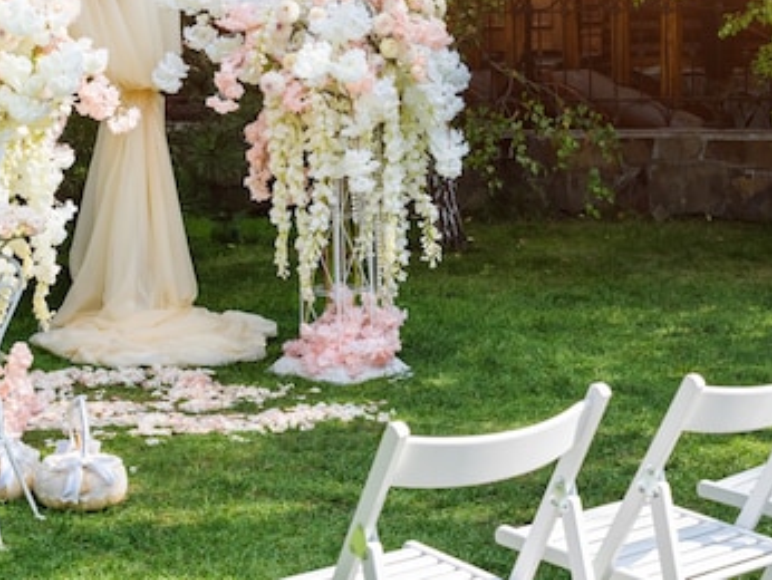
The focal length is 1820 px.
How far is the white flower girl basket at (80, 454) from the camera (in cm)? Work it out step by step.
Endpoints: (80, 395), (80, 512)
Actual span ≈ 36.9 cm
Span in the image = 512 - 395 = 117 px
Depth = focal length · actual span / span in the image = 1820 · 36.9 / 117 = 574.0 cm
